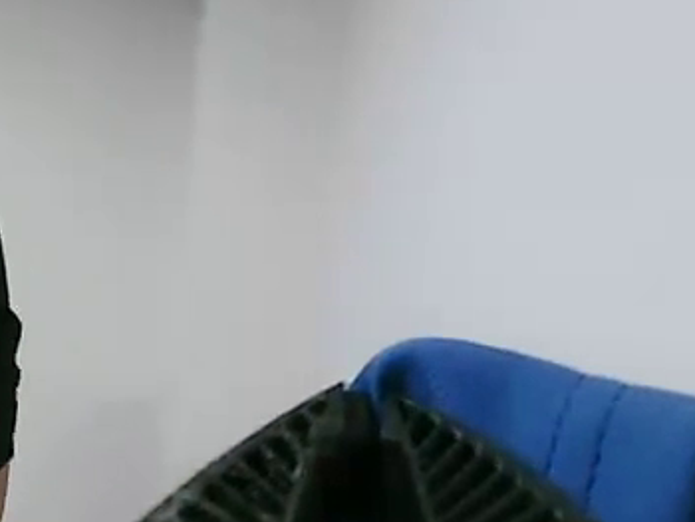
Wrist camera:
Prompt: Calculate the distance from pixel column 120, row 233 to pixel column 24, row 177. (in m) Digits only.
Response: 0.19

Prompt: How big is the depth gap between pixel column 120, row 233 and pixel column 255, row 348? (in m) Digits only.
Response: 0.27

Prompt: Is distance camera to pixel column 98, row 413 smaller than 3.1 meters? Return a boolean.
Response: True

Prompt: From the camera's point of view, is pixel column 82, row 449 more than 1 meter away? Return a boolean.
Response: True

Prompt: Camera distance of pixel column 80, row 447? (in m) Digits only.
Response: 1.64

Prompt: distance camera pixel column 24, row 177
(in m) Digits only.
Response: 1.69

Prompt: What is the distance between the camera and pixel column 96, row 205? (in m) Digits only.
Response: 1.71

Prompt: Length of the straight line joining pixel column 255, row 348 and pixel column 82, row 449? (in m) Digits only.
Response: 0.42

